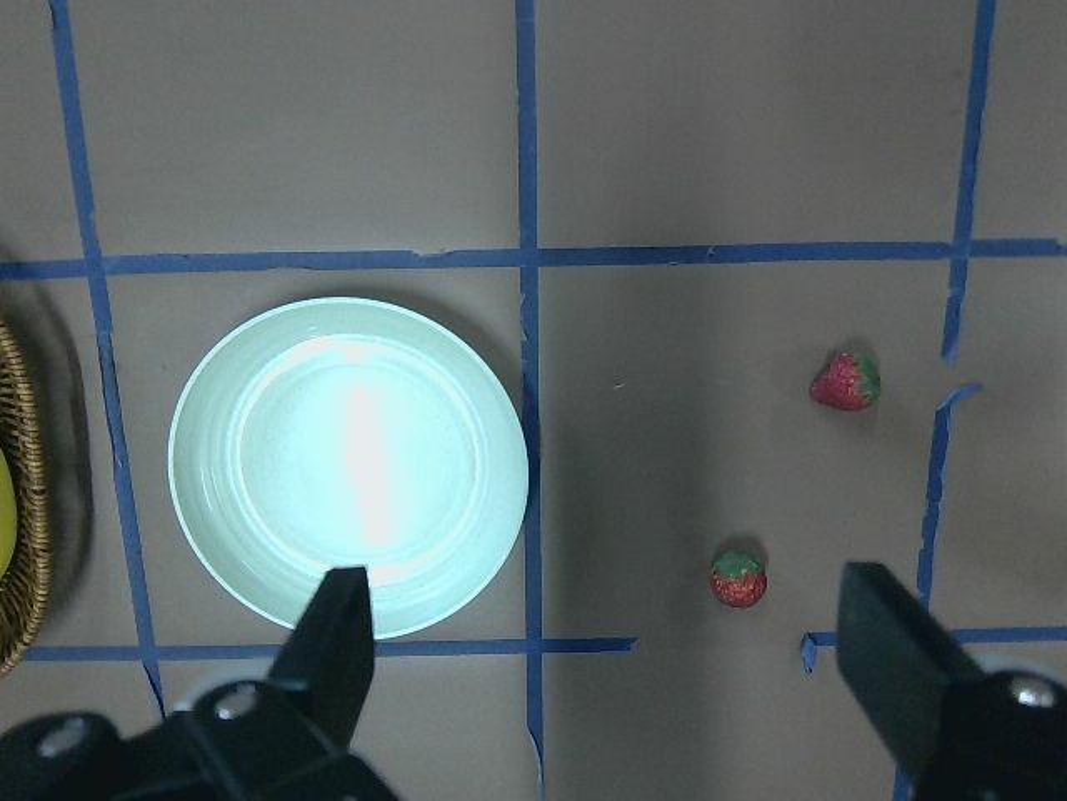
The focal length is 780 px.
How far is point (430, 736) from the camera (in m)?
0.494
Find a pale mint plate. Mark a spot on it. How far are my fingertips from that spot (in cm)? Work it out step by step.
Where the fingertips would meet: pixel (603, 587), depth ≈ 15.9 cm
Pale mint plate: pixel (342, 433), depth ≈ 44.3 cm
Forward = object depth - fingertip depth = 44.3 - 15.9 = 28.4 cm
Right of the fingertips ≈ -12.8 cm
Down from the fingertips ≈ -1.8 cm
Distance = √(forward² + right² + down²) = √(28.4² + (-12.8)² + (-1.8)²) = 31.2 cm
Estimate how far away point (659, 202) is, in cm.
42.3
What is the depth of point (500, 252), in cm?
42.8
